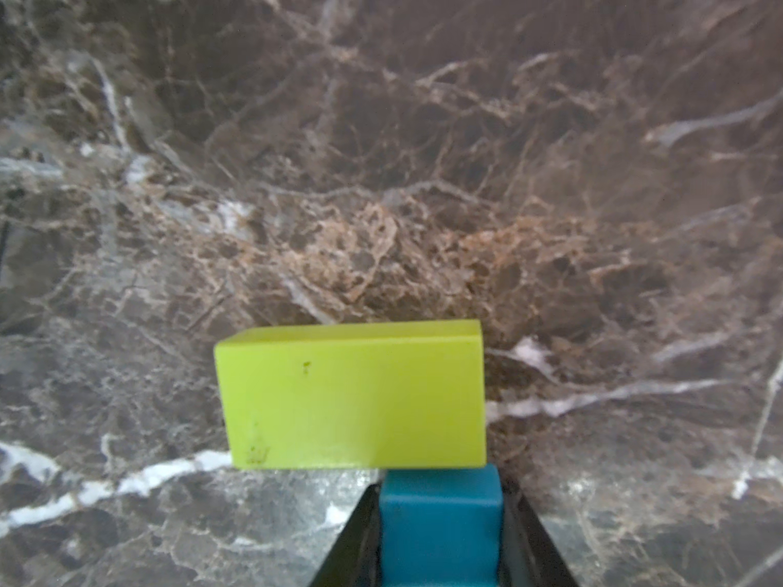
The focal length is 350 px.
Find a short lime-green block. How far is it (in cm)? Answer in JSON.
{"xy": [349, 394], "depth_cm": 7.7}
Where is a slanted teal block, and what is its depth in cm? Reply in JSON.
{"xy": [441, 506], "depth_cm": 7.7}
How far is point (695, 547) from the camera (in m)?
0.096
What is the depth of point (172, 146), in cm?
8.5
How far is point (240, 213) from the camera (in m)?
0.087
